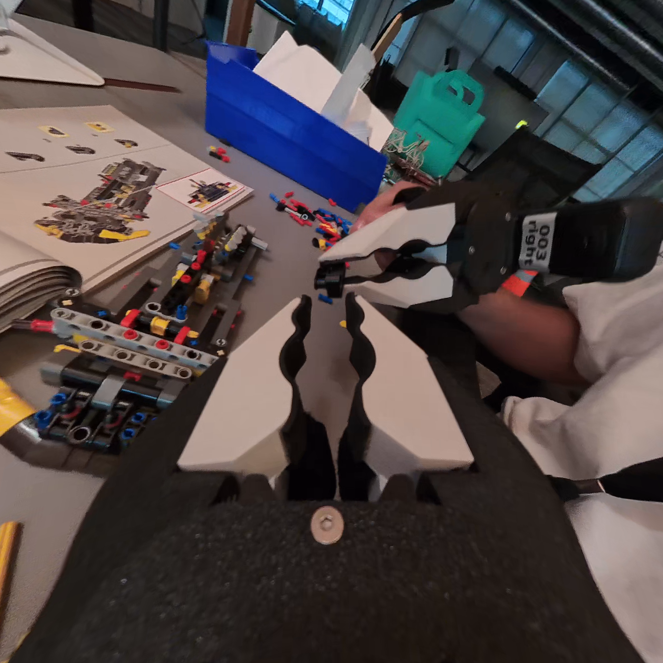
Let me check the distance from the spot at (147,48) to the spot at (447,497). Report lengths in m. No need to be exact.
0.87
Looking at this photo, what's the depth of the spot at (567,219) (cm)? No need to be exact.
17
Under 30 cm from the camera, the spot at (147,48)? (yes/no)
no
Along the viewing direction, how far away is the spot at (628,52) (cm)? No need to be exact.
386
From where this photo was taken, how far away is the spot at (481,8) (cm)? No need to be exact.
468
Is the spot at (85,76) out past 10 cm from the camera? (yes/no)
yes
